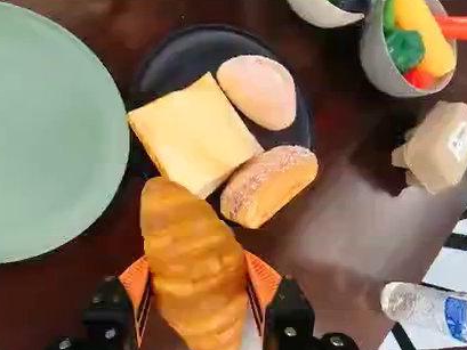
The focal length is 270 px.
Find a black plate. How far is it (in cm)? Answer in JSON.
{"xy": [171, 62], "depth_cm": 33.0}
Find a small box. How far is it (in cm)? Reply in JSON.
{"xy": [440, 147], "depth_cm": 40.0}
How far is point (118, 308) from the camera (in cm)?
12.9
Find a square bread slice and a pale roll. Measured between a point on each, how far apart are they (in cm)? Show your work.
Square bread slice: pixel (193, 137), depth ~ 30.5 cm
Pale roll: pixel (257, 92), depth ~ 32.2 cm
Difference across the image ~ 9.5 cm
Depth difference = 32.2 - 30.5 = 1.7 cm
Total distance = sqrt(difference across the image**2 + depth difference**2) = sqrt(9.5**2 + 1.7**2) = 9.7 cm
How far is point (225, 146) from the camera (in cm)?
31.6
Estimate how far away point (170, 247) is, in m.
0.161
